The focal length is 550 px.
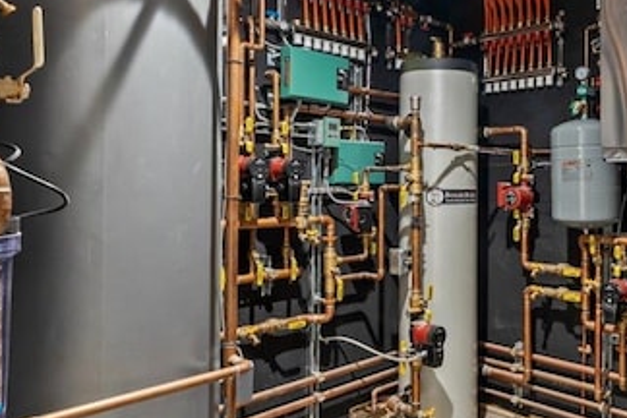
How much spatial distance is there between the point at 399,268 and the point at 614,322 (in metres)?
1.11

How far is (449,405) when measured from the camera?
2787mm

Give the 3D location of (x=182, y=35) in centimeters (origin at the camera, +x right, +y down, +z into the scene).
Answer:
(-27, -38, 130)

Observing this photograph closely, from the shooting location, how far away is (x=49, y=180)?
1181 mm

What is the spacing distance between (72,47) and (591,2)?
257 centimetres

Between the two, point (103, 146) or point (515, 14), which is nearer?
point (103, 146)

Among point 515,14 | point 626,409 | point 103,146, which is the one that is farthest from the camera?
point 515,14

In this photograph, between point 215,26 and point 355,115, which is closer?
point 215,26

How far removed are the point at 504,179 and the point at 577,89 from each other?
0.71 m

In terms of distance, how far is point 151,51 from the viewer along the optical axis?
1.25 metres

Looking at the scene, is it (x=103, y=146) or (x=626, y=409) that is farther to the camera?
(x=626, y=409)

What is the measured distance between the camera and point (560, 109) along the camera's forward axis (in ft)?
9.36

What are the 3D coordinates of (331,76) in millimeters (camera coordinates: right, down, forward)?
(108, -660, 2773)

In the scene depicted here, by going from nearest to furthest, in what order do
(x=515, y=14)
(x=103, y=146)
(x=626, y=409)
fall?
(x=103, y=146) < (x=626, y=409) < (x=515, y=14)

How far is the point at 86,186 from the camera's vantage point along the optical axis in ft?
3.92

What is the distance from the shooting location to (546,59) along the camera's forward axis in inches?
114

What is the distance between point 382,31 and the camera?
318 centimetres

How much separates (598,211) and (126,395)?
6.88 ft

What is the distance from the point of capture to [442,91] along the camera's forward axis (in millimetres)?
2778

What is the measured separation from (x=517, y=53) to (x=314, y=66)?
4.04 ft

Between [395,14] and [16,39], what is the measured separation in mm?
2384

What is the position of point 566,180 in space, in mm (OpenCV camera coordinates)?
(1224, -136, 2486)

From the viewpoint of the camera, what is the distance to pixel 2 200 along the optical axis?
100 cm
